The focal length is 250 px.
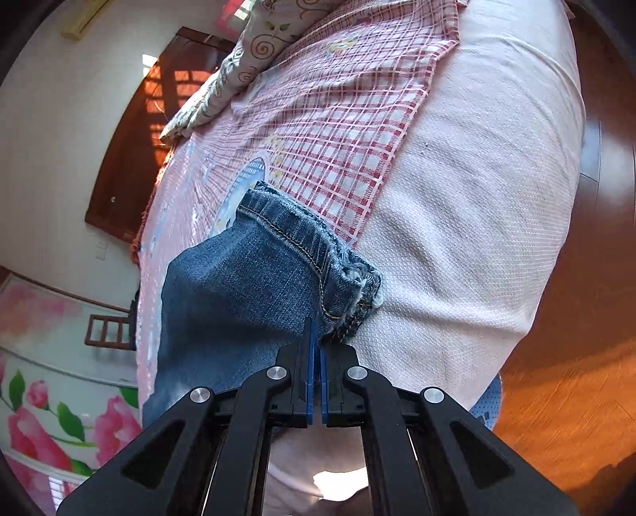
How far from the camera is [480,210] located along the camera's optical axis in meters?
0.08

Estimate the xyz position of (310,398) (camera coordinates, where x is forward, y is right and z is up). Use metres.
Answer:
(0.070, -0.002, -0.042)

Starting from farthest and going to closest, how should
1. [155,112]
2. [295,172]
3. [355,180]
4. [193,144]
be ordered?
[155,112] > [193,144] > [295,172] > [355,180]

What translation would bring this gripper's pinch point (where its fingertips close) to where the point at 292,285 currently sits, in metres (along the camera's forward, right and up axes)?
(0.001, -0.015, 0.026)

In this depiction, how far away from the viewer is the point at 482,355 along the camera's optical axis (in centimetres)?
8.3

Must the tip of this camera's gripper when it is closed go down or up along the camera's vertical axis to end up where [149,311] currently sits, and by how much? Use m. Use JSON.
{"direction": "down", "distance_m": 0.101}

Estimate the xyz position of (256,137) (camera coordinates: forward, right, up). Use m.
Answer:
(0.256, -0.073, 0.152)

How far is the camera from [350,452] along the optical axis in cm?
10.0

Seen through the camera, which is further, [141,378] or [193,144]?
[193,144]

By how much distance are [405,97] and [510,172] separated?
0.07 m

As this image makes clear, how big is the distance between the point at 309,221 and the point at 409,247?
56 mm

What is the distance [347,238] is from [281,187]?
85 millimetres

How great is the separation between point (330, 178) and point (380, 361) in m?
0.11

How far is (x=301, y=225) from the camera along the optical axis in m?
0.13

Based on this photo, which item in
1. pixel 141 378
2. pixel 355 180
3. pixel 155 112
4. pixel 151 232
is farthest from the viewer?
pixel 155 112

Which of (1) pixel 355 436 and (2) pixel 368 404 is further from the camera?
(1) pixel 355 436

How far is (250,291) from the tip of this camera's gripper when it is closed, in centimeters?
4.6

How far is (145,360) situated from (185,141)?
1107 mm

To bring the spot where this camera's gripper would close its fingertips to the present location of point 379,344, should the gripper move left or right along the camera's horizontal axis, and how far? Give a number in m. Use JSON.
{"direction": "right", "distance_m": 0.026}

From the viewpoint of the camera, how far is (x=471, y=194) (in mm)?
87

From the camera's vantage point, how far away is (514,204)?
75mm

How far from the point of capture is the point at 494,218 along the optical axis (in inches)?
3.16

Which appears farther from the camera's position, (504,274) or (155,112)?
(155,112)

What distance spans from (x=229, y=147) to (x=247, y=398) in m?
0.40

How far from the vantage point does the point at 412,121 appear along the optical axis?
11.0 centimetres

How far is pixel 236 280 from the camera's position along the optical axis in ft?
0.46

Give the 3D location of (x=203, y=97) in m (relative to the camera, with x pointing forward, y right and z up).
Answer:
(0.766, -0.479, 0.707)
